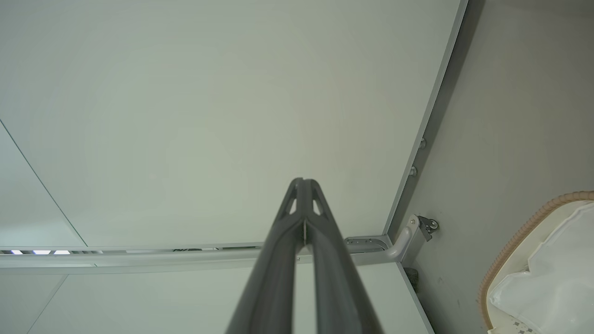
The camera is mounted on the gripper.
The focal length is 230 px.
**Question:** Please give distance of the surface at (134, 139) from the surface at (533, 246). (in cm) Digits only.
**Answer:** 84.5

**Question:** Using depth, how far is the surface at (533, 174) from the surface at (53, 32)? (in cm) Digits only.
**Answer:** 101.5

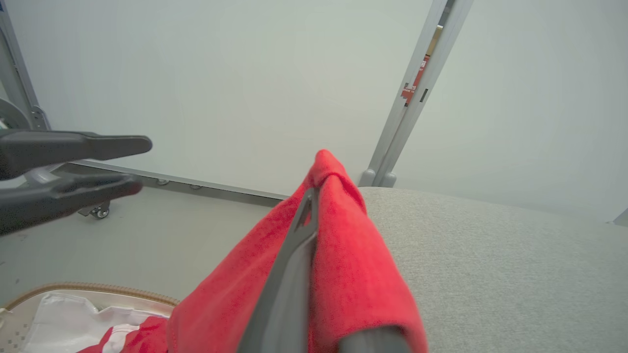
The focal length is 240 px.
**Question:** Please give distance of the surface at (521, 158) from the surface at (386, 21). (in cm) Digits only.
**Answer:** 57.1

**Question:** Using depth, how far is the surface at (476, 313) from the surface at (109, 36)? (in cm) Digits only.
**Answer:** 84.4

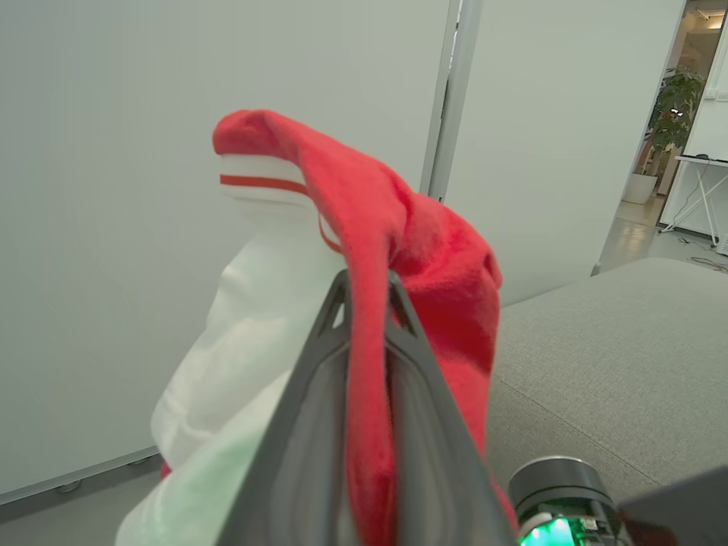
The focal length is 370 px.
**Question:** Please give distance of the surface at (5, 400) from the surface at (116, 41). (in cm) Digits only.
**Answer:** 47.5

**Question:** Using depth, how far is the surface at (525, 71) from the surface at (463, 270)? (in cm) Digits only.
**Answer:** 89.8

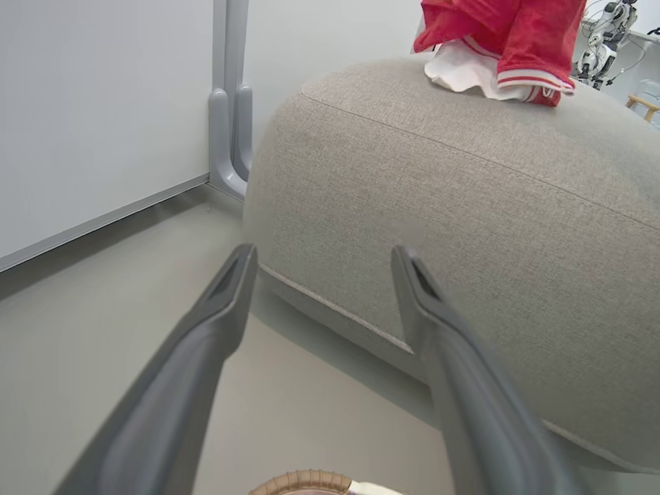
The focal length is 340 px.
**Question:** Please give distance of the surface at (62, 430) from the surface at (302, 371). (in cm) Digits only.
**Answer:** 26.9

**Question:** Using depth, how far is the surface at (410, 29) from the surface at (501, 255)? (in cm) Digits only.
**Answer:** 120.0

